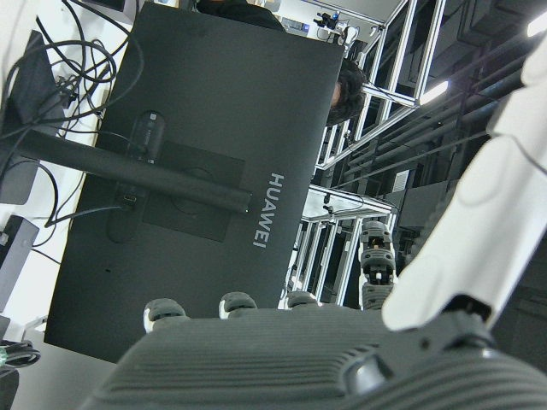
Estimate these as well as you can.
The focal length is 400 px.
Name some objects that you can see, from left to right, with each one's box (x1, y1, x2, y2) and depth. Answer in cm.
1. black cable: [0, 127, 32, 191]; 44.4 cm
2. black cable: [36, 17, 116, 83]; 54.6 cm
3. black flat panel: [45, 3, 342, 361]; 57.0 cm

